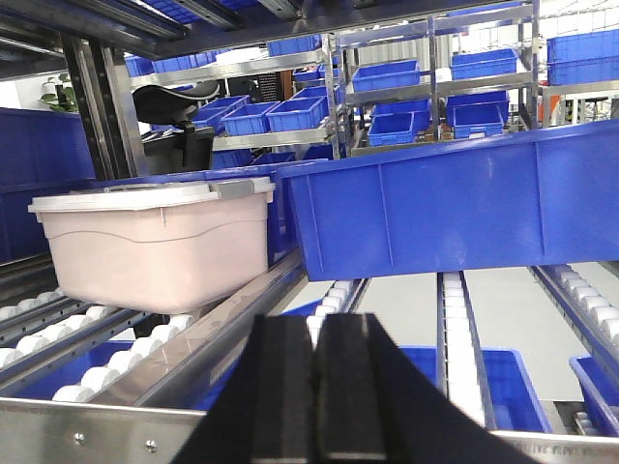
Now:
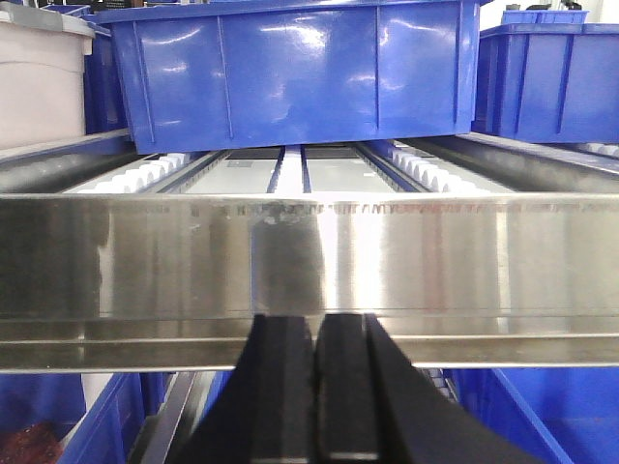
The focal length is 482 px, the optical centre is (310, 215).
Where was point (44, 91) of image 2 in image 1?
[240, 242]
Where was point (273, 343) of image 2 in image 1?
on the gripper
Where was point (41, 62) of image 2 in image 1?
[238, 220]
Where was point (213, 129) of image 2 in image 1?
[376, 259]
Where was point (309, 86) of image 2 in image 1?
[468, 217]
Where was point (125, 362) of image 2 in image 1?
out of view
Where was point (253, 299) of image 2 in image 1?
out of view
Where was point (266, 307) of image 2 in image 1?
out of view
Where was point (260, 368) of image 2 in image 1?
on the gripper
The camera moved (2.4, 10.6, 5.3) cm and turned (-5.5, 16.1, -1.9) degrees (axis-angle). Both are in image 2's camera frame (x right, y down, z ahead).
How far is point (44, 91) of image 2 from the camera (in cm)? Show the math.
Same point in image 1: (240, 242)
Lens distortion: small
Corrected for the turn = (240, 242) rotated by (5.5, -16.1, 1.9) degrees = (92, 191)
Disparity in y = 191 - 91 = 100 px
Pixels from centre = 191 - 215 = -24 px
Depth = (focal length * move down - pixels from centre * move ahead) / disparity = (482 * 10.6 - (-24) * 5.3) / 100 = (5109.2 - (-127.2)) / 100 = 5236.4 / 100 = 52.4 cm
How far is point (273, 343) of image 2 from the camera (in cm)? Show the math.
Same point in image 1: it moves with the camera, so can't triangulate
Depth: about 9.6 cm
